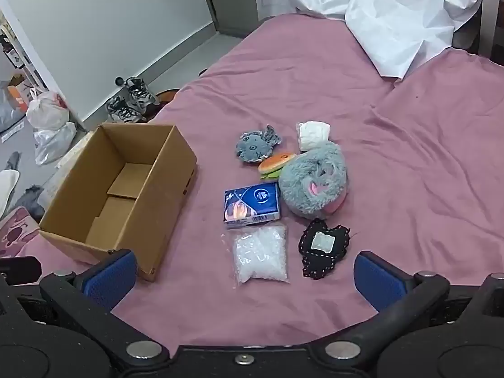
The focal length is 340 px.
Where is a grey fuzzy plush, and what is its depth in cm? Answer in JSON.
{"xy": [314, 181], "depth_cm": 38.3}
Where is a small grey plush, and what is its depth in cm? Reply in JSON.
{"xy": [258, 144], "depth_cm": 49.3}
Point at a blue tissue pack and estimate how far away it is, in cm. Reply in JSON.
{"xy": [252, 206], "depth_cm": 41.9}
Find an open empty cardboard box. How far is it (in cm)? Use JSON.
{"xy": [120, 199], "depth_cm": 51.6}
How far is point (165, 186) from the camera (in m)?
0.43
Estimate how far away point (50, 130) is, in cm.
133.9
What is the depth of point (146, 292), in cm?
40.3
